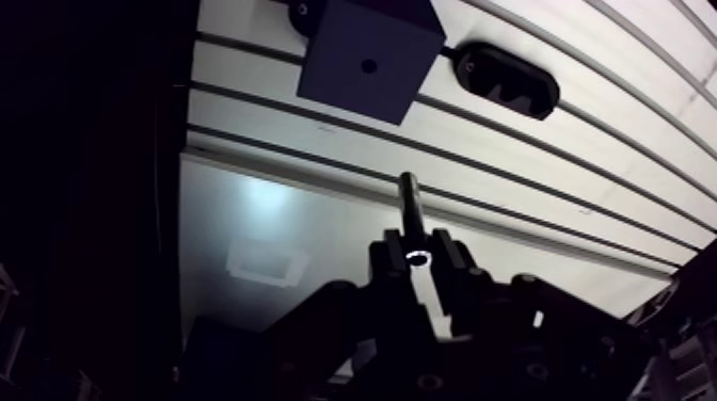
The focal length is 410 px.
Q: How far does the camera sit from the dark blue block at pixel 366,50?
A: The dark blue block at pixel 366,50 lies at roughly 9.3 in from the camera.
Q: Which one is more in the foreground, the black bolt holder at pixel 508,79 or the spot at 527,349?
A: For the black bolt holder at pixel 508,79 versus the spot at 527,349, closer to the camera is the spot at 527,349.
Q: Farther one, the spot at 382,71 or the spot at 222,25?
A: Between the spot at 382,71 and the spot at 222,25, the one lying at greater depth is the spot at 222,25.
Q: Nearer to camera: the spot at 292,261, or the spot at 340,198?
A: Between the spot at 292,261 and the spot at 340,198, the one closer to the camera is the spot at 340,198.
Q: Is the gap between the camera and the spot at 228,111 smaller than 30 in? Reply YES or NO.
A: YES
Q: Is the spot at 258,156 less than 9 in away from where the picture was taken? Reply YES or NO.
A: NO
